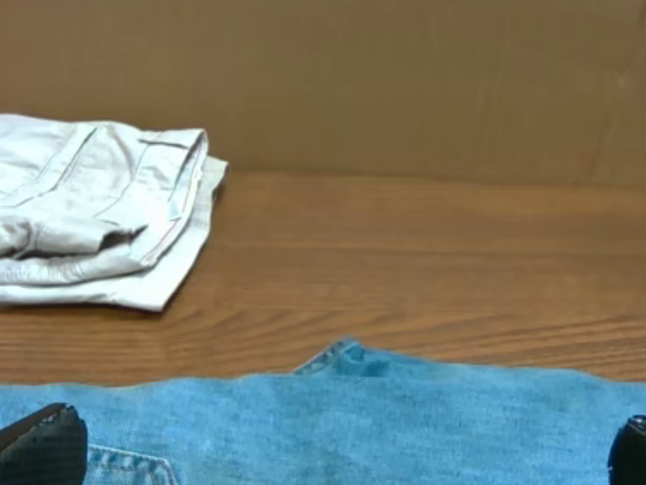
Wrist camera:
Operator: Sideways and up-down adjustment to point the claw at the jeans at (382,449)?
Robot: Right 0.7 inches / down 6.4 inches
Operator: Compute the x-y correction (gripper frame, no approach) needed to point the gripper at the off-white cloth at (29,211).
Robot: Left 9.5 inches / down 3.5 inches
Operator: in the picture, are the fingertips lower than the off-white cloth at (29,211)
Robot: Yes
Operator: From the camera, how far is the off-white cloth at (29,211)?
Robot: Approx. 16.2 inches
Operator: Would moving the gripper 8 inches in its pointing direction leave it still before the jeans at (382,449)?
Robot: No
